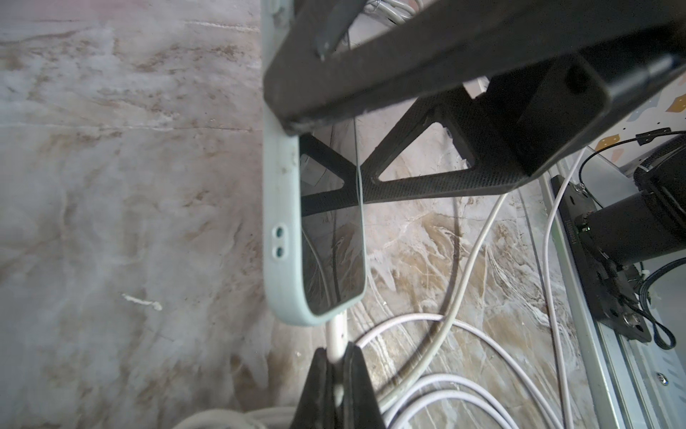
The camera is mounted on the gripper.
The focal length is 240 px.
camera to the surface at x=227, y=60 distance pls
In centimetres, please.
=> 20.3 centimetres
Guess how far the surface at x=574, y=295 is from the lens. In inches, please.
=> 9.6 inches
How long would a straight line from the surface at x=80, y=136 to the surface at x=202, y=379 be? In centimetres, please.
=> 13.7 centimetres
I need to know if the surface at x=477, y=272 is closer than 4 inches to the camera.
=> no
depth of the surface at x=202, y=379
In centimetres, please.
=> 10.4 centimetres
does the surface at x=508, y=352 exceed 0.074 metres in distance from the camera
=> yes
